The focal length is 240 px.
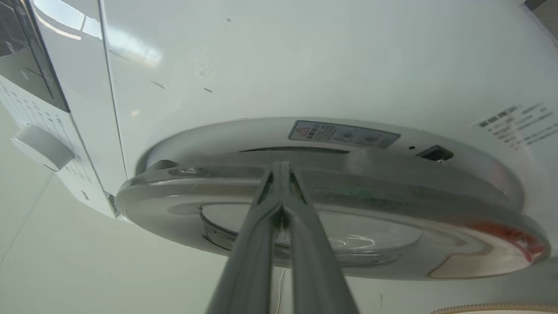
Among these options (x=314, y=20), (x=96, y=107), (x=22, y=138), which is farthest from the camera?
(x=22, y=138)

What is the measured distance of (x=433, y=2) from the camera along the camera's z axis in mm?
102

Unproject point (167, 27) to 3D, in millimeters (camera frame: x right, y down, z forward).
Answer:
(-57, -66, 118)

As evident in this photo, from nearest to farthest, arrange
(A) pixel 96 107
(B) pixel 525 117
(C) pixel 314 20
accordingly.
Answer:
1. (C) pixel 314 20
2. (B) pixel 525 117
3. (A) pixel 96 107

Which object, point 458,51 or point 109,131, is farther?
point 109,131

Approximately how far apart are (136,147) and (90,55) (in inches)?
3.70

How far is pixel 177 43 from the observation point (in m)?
0.125

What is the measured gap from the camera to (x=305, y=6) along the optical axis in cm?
10.3

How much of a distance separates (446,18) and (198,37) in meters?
0.120

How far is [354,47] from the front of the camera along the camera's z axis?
4.59 inches

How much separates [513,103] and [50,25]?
0.279 metres

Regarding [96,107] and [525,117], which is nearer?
[525,117]

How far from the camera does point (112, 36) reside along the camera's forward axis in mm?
127

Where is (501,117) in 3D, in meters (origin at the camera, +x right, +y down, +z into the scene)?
(0.138, -0.025, 0.141)

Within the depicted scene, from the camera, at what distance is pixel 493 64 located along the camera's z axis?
0.118 metres

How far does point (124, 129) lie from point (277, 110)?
13.4 centimetres

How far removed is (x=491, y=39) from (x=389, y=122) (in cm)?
6.4

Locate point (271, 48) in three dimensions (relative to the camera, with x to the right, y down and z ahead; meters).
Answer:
(-0.004, -0.056, 0.121)

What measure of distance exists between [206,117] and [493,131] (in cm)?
19.4

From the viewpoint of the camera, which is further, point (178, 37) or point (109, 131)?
point (109, 131)

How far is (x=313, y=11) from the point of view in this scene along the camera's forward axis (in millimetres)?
105

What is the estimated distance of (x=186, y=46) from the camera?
4.94 inches

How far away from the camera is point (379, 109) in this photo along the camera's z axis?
14.7 centimetres
